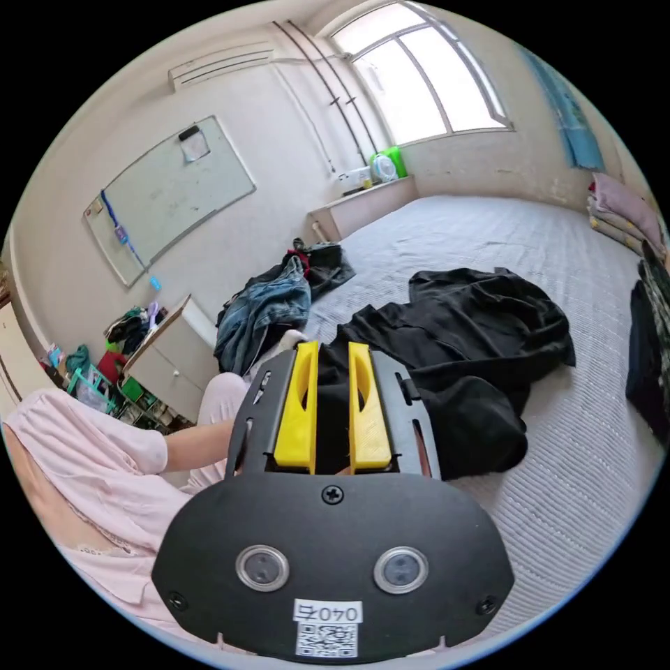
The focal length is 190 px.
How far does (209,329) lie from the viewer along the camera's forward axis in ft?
4.724

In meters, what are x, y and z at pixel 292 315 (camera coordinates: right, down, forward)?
(-0.150, -0.095, 0.679)

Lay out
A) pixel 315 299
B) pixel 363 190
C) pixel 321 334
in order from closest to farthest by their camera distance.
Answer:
pixel 321 334 < pixel 315 299 < pixel 363 190

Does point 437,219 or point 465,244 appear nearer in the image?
point 465,244

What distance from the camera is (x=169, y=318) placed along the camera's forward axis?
3.437 feet

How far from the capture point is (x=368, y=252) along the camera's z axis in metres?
1.052

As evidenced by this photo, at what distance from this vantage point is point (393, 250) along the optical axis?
0.954 meters

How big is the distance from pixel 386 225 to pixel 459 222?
23.14 inches

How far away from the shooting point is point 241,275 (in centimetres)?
166.4

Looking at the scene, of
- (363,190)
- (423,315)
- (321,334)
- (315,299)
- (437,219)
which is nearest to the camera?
(423,315)

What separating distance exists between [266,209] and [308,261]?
115.2 cm

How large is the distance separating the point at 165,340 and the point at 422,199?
2.812 metres

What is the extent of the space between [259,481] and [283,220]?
207.9cm

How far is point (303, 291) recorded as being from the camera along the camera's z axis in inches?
29.07

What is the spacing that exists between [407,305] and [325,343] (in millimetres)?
287

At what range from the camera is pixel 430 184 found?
166.3cm

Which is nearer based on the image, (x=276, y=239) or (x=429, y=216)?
(x=429, y=216)

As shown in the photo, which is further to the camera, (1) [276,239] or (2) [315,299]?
(1) [276,239]

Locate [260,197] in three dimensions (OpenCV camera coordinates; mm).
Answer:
(-682, -1340, 1441)

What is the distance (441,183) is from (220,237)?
94.17 inches

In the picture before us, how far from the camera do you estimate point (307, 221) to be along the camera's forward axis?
1.779 meters

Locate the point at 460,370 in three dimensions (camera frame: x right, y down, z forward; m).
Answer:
(0.244, 0.054, 0.328)

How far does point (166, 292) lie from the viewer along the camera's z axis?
4.345 feet
